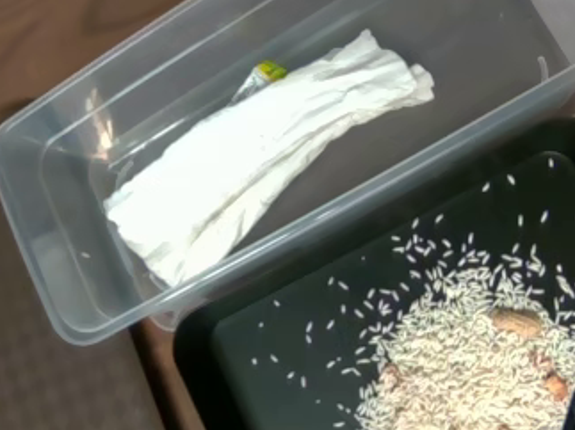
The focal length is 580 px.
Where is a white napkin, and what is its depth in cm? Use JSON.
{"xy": [187, 208], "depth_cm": 35.0}
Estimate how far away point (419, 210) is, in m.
0.351
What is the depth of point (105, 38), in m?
0.421
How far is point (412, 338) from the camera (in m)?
0.346
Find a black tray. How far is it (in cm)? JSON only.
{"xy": [269, 416], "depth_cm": 36.5}
